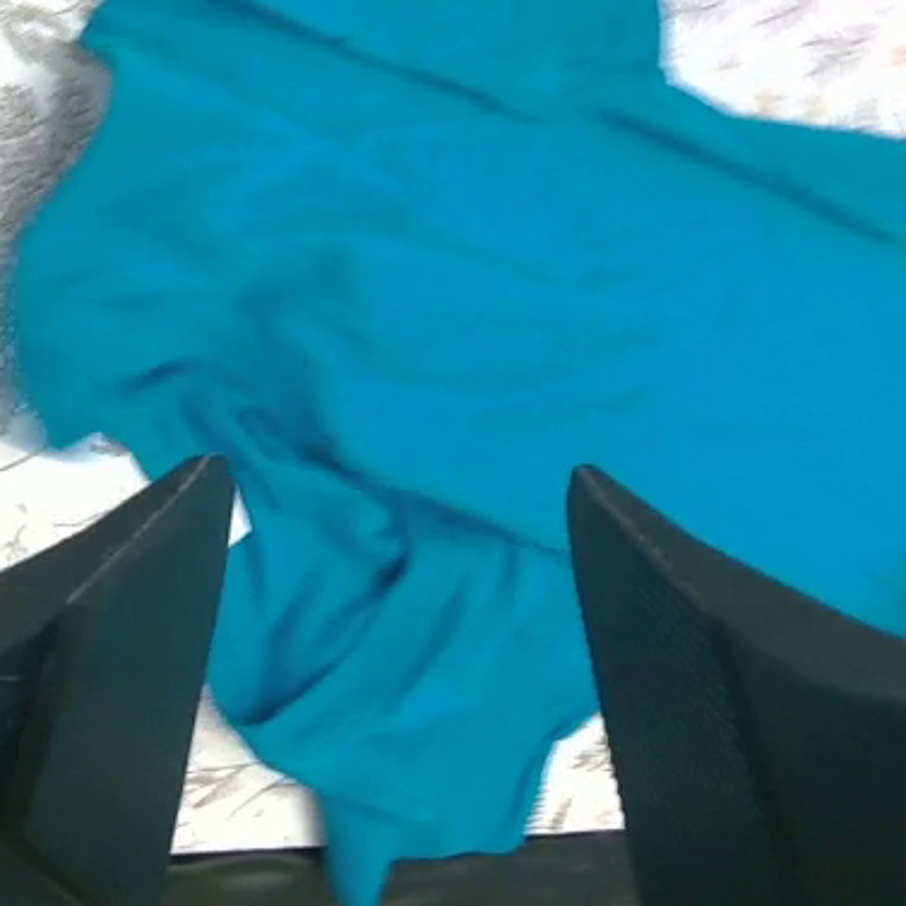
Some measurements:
<question>How far is the blue cloth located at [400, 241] from the end effector fingertips?</question>
<answer>Roughly 192 millimeters.</answer>
